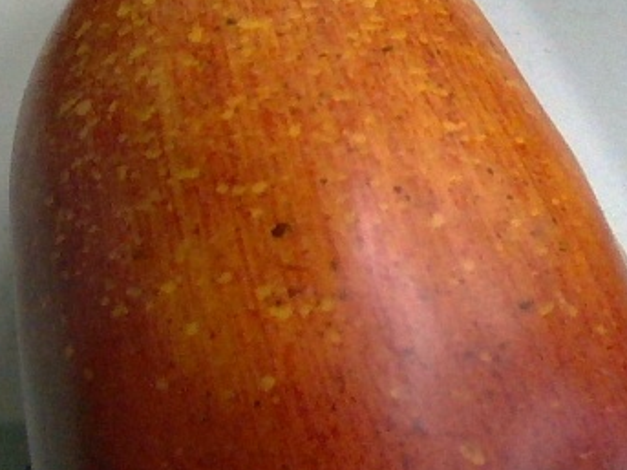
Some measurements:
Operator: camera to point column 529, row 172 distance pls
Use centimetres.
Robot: 6.2 centimetres
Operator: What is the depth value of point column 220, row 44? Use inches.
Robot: 2.4 inches
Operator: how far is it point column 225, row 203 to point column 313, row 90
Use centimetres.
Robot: 1.2 centimetres
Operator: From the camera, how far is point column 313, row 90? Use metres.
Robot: 0.060 metres
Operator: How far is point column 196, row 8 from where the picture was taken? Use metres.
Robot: 0.064 metres
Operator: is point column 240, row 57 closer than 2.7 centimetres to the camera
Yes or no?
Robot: no
